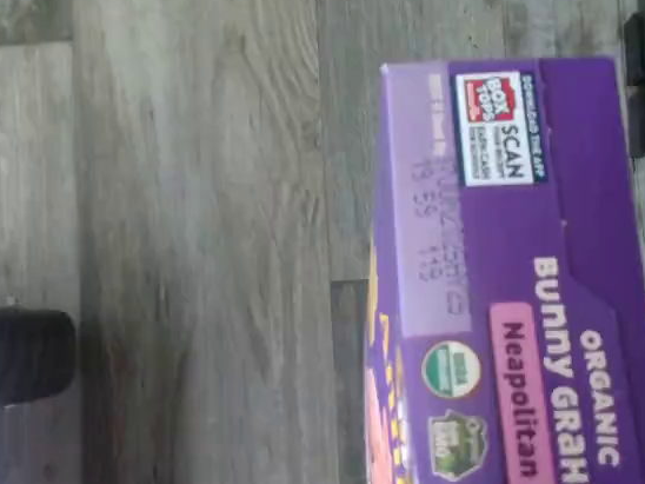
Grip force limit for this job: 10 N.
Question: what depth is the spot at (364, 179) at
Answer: Depth: 542 millimeters.

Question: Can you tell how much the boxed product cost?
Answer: No, I can't tell its price from the photo.

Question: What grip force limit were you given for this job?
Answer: The grip force limit is 10 N.

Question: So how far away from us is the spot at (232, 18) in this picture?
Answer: I'd say 564 millimeters.

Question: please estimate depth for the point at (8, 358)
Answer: Close to 411 millimeters.

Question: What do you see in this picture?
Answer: A box with printed labels stands over a grey wood-look floor, with dark objects partly visible at the left and right edges.

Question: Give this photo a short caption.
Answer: Organic bunny grahams box over wood-look floor

